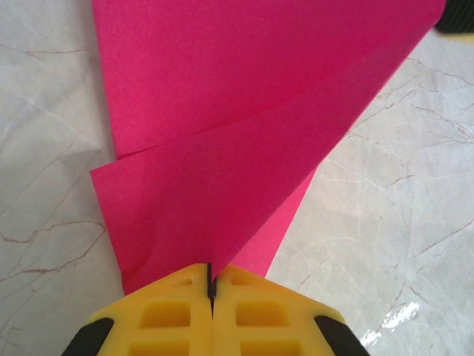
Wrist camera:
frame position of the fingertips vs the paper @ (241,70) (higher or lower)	lower
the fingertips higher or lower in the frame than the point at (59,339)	higher
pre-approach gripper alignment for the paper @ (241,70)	right 9 mm and up 54 mm
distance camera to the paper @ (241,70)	101 mm
